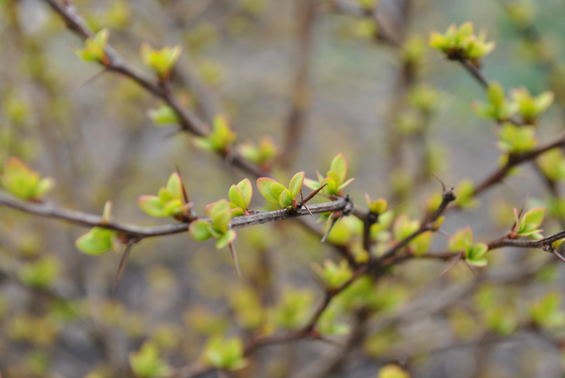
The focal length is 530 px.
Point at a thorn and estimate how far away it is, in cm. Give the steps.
Pixel: (122, 264)
Edges: (112, 296), (132, 239)
Apparent size = √((132 − 112)² + (296 − 239)²) = 60 px
Real size ≈ 1.5 cm
Distance = focal length × real size ÷ apparent size = 530 × 1.5 ÷ 60 = 13.2 cm
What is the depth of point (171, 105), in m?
0.17
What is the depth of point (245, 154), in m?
0.18
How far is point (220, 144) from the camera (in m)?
0.17
